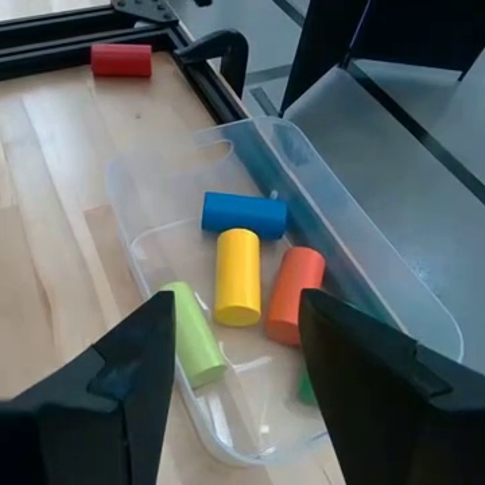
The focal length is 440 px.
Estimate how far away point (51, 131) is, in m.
0.405
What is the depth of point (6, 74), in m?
0.441
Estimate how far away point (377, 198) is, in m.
1.599
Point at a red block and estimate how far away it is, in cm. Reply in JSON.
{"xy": [121, 59], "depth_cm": 43.9}
